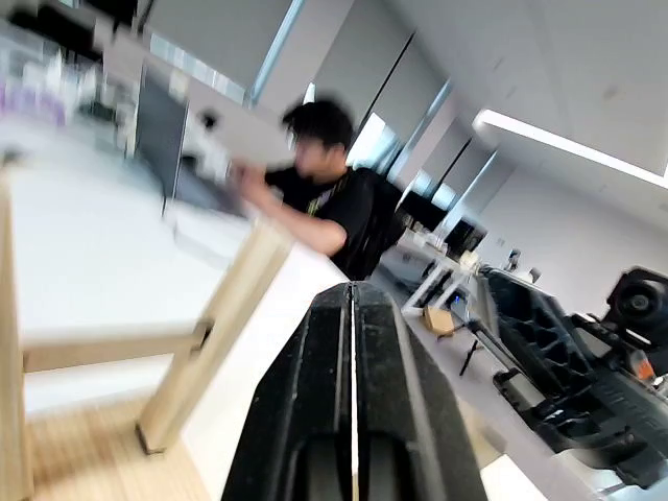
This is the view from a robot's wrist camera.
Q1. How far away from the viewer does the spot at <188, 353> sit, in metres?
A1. The spot at <188, 353> sits about 0.235 m away.

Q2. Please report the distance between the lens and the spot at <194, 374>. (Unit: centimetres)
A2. It's roughly 24.6 cm from the lens.

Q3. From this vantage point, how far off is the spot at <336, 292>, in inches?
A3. Looks like 3.2 in.

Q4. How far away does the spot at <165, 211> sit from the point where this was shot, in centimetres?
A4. Estimated at 68.6 cm.

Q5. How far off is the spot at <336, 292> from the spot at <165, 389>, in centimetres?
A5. About 24.7 cm.

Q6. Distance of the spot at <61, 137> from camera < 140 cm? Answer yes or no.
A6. Yes

